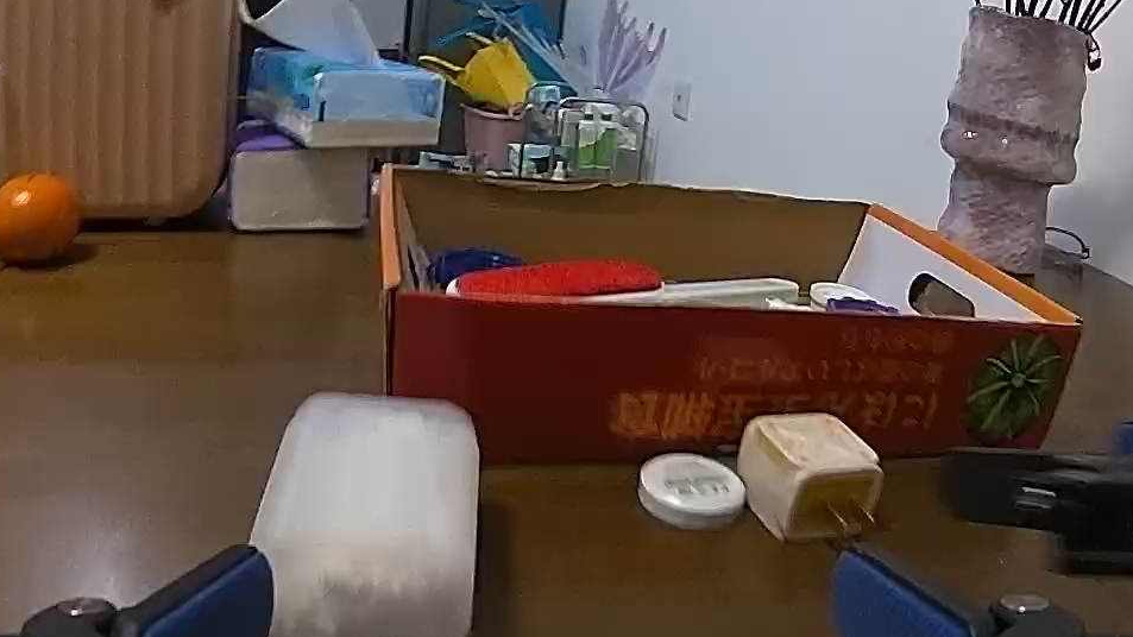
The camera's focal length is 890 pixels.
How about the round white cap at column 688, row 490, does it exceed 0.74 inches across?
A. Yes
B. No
A
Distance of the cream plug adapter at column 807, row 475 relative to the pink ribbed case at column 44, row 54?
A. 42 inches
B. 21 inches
B
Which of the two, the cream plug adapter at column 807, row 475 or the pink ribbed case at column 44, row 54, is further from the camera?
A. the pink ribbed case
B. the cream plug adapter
A
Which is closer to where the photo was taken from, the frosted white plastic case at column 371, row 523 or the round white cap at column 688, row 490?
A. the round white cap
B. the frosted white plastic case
B
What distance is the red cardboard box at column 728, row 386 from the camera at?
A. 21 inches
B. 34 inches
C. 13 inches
C
